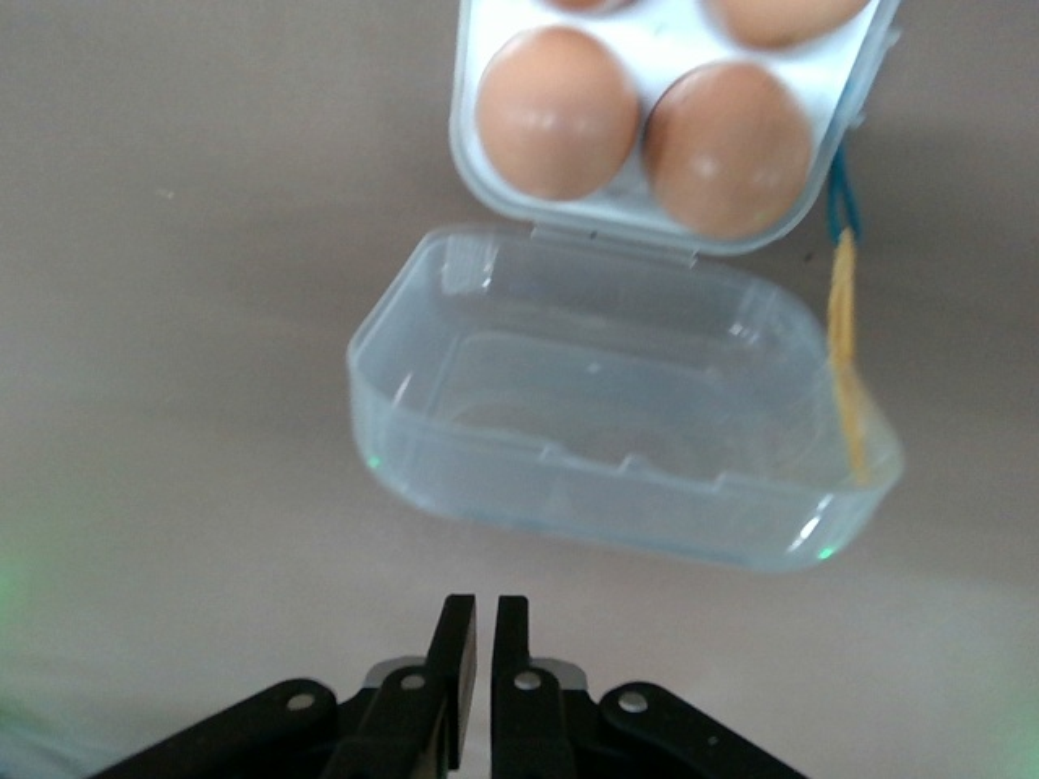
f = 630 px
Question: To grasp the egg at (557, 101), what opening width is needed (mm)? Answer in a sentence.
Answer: Width-wise, the egg at (557, 101) comes in at 43mm.

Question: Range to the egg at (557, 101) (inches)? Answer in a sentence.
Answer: The egg at (557, 101) appears at a camera distance of 6.1in.

